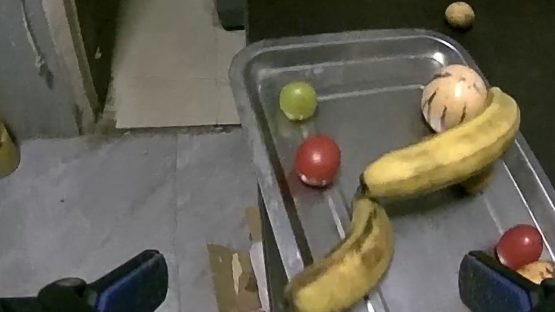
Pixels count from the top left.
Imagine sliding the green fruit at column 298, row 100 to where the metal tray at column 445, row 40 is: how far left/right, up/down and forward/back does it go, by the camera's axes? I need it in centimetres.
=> 12.8 cm right, 6.2 cm up, 7.6 cm forward
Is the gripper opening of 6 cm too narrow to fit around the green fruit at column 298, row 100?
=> Nope
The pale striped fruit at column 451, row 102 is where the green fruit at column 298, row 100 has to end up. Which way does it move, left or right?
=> Right
